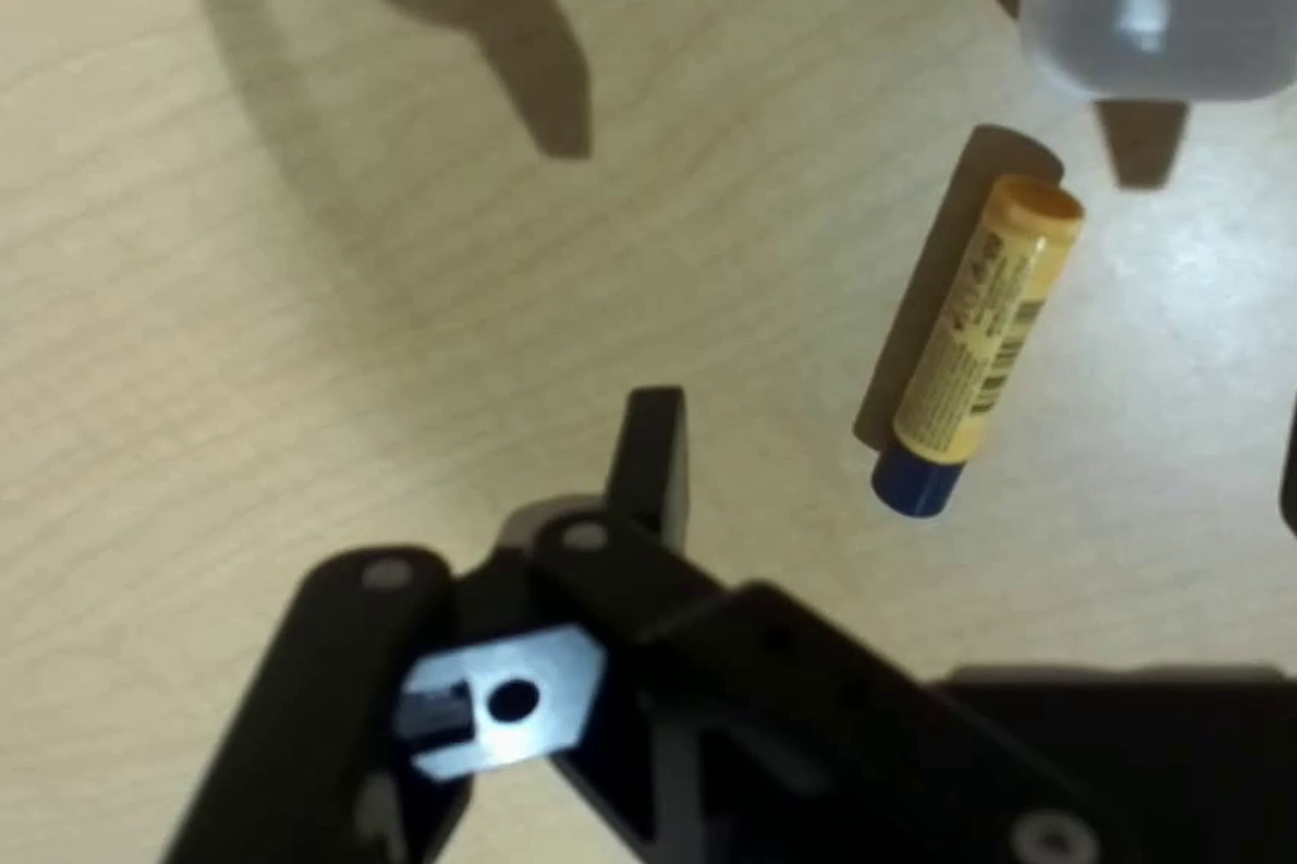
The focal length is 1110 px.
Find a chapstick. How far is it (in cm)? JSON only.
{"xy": [1030, 216], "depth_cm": 18.3}
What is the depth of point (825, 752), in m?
0.08
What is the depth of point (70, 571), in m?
0.27
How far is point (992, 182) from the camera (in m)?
0.20
